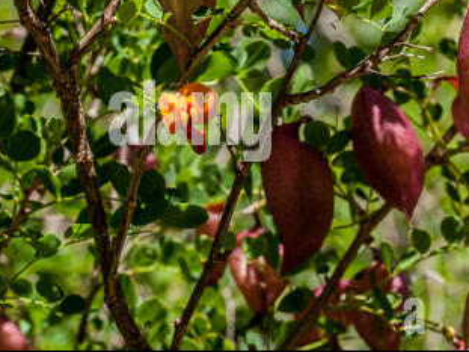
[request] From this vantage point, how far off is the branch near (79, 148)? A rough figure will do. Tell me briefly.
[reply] The branch near (79, 148) sits 44 cm from the camera.
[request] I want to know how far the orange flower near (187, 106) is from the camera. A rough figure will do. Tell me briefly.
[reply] The estimated depth of the orange flower near (187, 106) from the camera is 44 cm.
